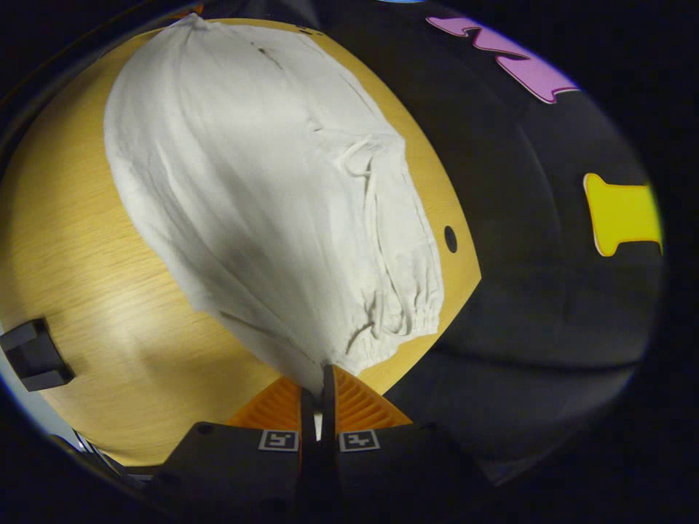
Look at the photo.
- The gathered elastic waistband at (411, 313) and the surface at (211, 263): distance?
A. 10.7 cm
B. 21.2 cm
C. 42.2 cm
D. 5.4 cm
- B
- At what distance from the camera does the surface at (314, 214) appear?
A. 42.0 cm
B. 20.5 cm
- B
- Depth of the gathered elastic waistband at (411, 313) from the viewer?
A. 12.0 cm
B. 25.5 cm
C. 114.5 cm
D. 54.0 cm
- B
